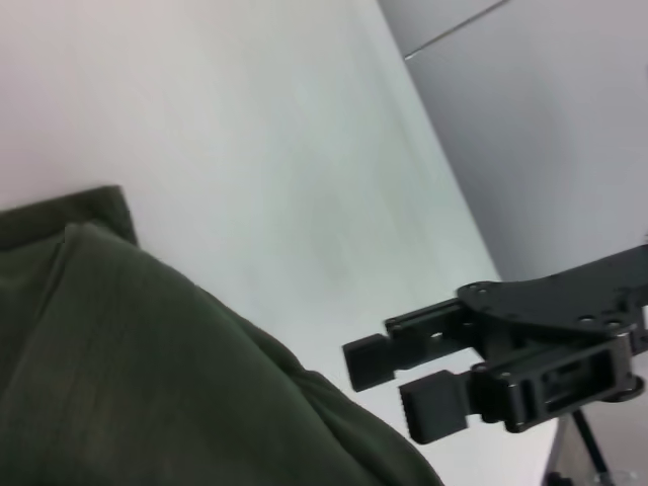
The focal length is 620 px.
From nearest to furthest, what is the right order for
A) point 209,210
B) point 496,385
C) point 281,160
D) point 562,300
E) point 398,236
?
point 496,385
point 562,300
point 209,210
point 281,160
point 398,236

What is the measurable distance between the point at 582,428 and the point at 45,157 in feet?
10.241

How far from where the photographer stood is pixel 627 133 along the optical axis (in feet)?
1.784

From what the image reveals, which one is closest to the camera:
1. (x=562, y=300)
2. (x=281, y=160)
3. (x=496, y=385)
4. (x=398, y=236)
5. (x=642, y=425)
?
(x=496, y=385)

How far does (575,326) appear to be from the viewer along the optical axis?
202 mm

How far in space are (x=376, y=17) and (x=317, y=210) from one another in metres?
0.256

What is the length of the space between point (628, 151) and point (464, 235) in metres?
0.158

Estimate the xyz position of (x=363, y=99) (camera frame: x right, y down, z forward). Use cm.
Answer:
(3.7, -11.8, 49.3)

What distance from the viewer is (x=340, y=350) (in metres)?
0.364

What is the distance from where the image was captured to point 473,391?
196mm

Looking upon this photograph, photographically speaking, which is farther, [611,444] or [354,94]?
[611,444]

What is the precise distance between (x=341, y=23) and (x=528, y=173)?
232 millimetres

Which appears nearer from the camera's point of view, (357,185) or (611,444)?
(357,185)

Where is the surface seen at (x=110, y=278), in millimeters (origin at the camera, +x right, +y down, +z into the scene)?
(-79, 12, 237)

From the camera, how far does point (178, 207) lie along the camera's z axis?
300 mm

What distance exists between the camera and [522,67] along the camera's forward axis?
562 millimetres

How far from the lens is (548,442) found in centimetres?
56.0

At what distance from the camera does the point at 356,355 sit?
0.239 meters

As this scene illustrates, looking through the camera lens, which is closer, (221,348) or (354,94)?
(221,348)

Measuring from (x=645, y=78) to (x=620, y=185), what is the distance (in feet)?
0.312

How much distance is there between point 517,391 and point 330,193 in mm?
246

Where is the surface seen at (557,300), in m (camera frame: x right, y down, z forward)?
(0.088, 0.019, 0.227)

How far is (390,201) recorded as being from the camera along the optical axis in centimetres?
47.4
